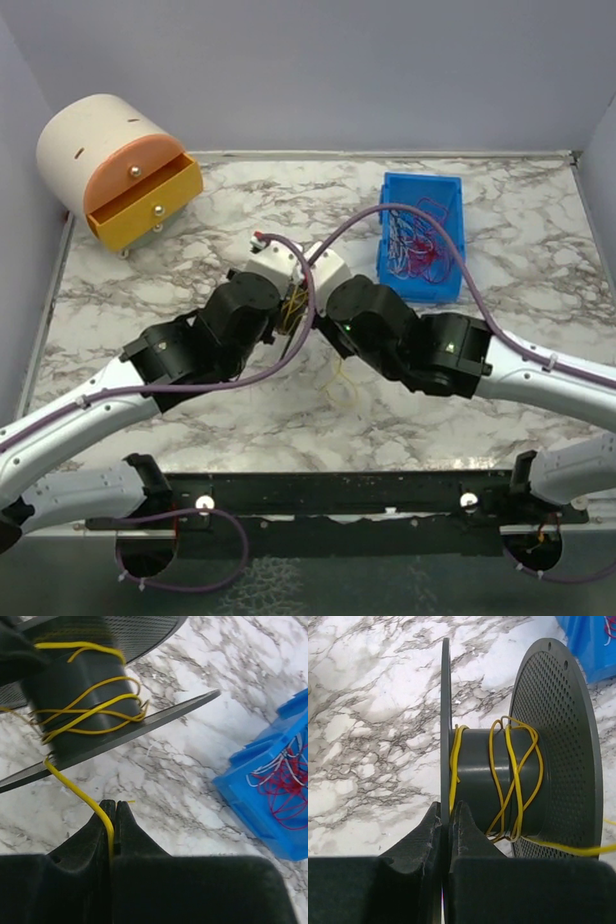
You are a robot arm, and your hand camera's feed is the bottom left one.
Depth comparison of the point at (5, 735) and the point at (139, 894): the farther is the point at (5, 735).
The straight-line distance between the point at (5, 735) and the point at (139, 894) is 37.9 cm.
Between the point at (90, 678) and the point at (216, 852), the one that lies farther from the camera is the point at (216, 852).
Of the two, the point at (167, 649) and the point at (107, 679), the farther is the point at (167, 649).
